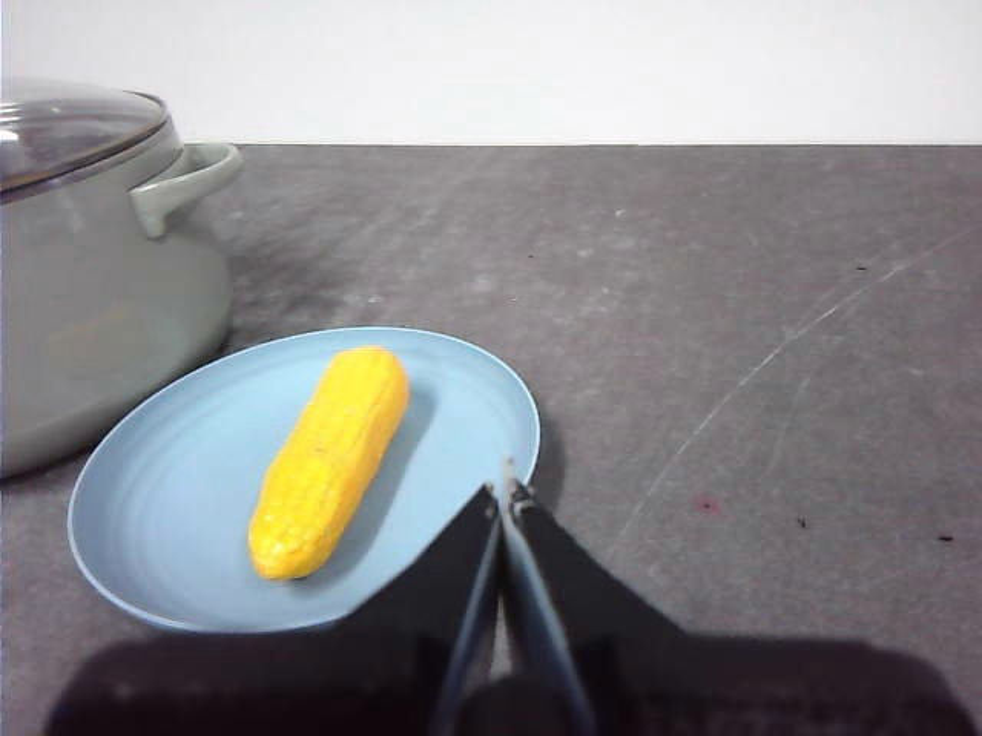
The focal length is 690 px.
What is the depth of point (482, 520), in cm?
11.0
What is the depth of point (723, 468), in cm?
31.1
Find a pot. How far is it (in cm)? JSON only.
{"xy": [117, 287], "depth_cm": 31.8}
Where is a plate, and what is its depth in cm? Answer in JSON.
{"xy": [164, 494], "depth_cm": 31.0}
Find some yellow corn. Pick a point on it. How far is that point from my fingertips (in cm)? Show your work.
Where the fingertips would meet: pixel (502, 499), depth ≈ 13.4 cm
Yellow corn: pixel (326, 466), depth ≈ 27.4 cm
Ahead = object depth − fingertip depth = 27.4 − 13.4 = 14.0 cm
Right of the fingertips ≈ -7.0 cm
Down from the fingertips ≈ 1.4 cm
Straight-line distance = √(ahead² + right² + down²) = √(14.0² + (-7.0)² + 1.4²) = 15.7 cm
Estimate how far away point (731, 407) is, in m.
0.35
